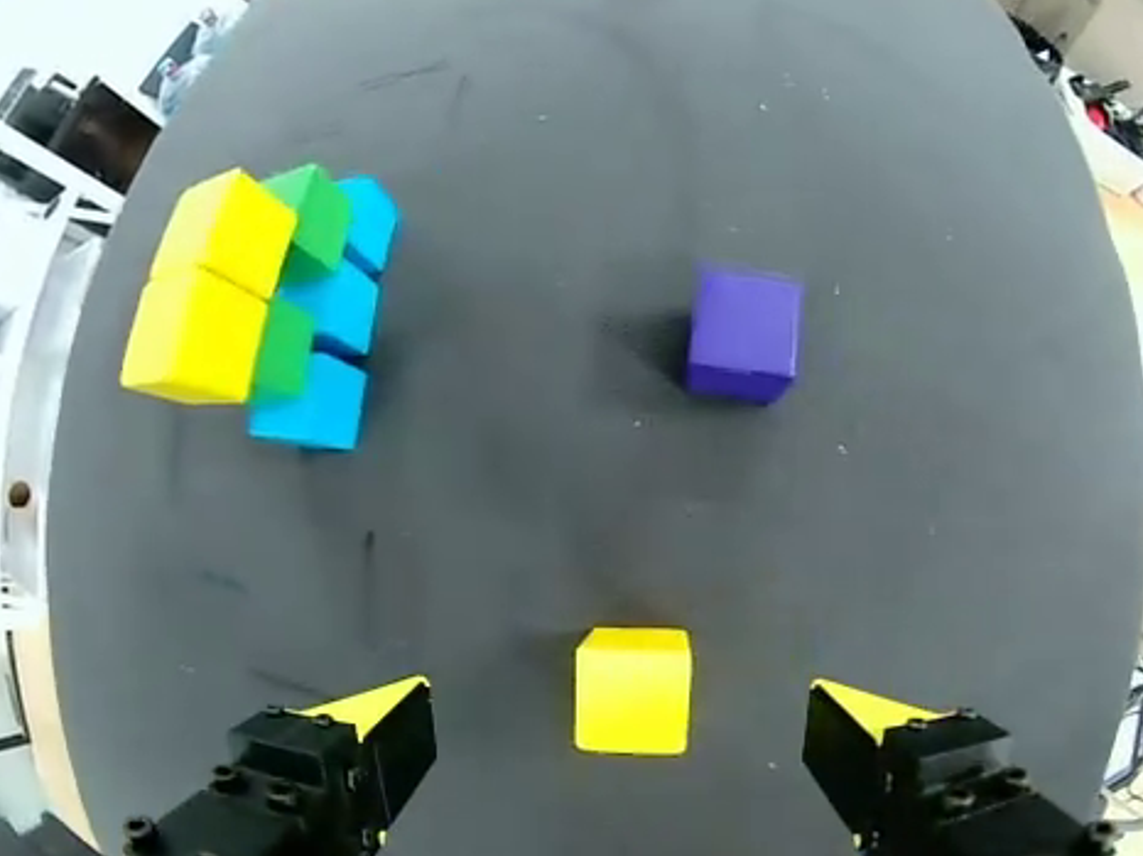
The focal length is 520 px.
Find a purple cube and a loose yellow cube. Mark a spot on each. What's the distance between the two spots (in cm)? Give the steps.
Purple cube: at (741, 334), depth ≈ 13.2 cm
Loose yellow cube: at (631, 690), depth ≈ 12.7 cm
Offset in the image plane ≈ 9.8 cm
Depth offset = 13.2 − 12.7 = 0.5 cm
Distance = √(offset in the image plane² + depth offset²) = √(9.8² + 0.5²) = 9.8 cm
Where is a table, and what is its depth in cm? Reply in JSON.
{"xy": [548, 516], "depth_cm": 16.4}
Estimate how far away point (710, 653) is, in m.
0.156
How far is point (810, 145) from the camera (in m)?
0.164
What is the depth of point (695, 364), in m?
0.134
